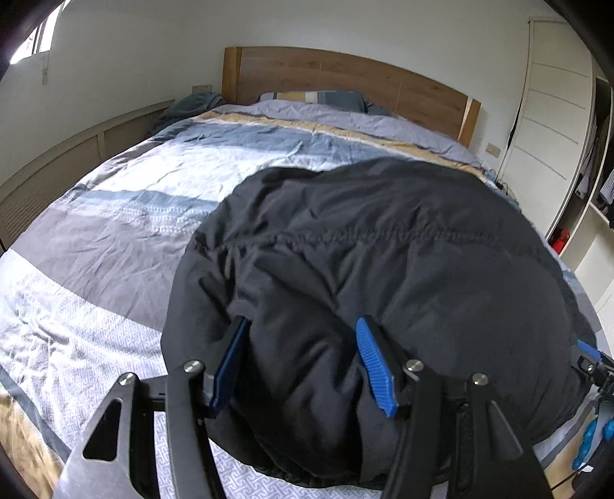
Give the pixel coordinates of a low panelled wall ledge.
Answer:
(58, 161)

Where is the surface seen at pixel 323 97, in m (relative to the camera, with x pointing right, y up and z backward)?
(0.121, 1.018, -1.237)

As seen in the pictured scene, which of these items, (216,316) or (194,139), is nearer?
(216,316)

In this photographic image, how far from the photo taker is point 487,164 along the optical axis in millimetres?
1474

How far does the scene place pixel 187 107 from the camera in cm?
116.5

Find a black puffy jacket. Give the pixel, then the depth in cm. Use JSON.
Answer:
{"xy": [384, 246], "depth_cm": 15.4}

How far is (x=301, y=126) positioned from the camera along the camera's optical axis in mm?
992

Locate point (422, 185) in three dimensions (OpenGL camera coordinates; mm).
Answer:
(112, 70, -196)

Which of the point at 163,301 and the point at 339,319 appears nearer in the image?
the point at 339,319

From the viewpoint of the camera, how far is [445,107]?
4.004 ft

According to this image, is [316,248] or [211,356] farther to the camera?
[316,248]

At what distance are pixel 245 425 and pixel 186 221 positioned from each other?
32.8 centimetres

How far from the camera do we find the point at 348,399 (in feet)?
0.299

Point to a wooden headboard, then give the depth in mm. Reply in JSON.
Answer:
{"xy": [345, 77], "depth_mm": 1207}

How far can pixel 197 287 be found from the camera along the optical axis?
141mm

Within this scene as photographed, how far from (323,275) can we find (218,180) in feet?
1.325

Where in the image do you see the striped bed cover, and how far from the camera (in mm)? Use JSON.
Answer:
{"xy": [127, 215], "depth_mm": 328}

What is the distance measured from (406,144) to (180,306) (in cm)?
126.9

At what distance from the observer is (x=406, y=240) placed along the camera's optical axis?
0.507 feet

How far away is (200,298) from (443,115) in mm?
1889

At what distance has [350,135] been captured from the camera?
39.05 inches
